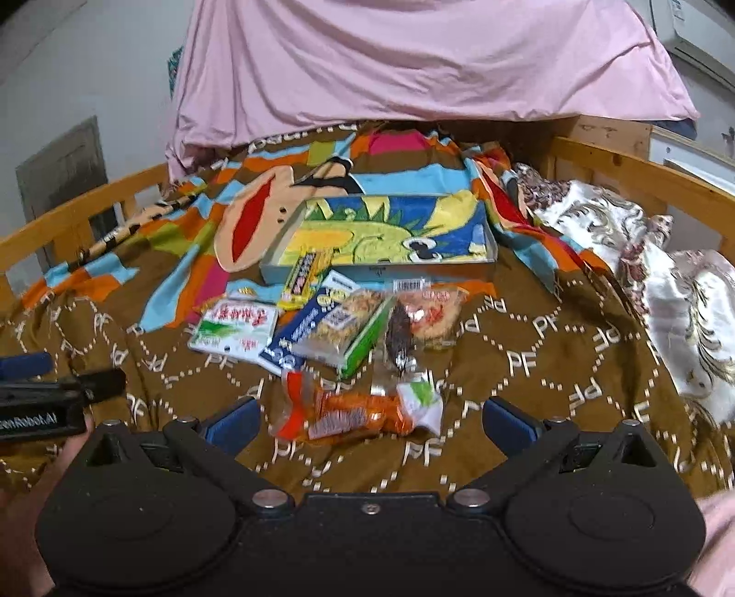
So how far away from us is point x=459, y=81 in this picture?
about 0.673 metres
Distance of point x=200, y=330 from the lens?
about 0.373 metres
How far back from the lens is the white-green packet at x=234, y=326? Answer can't see it if you can't see it.
about 0.381 metres
